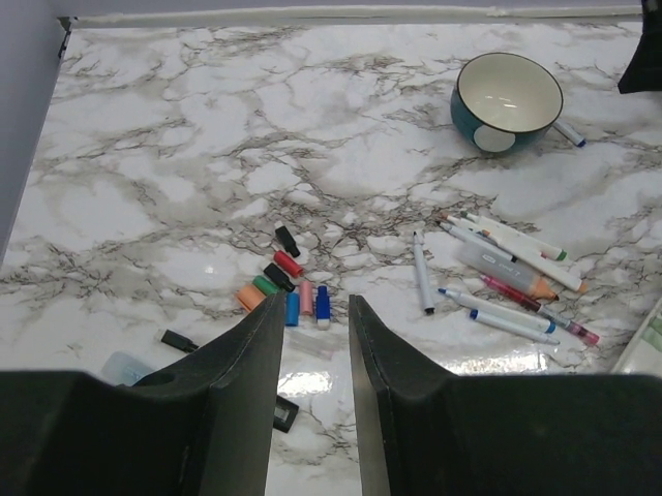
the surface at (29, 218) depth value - 42 centimetres
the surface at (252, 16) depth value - 56 centimetres
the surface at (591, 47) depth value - 55 centimetres
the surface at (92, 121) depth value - 47 centimetres
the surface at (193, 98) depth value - 49 centimetres
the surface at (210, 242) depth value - 41 centimetres
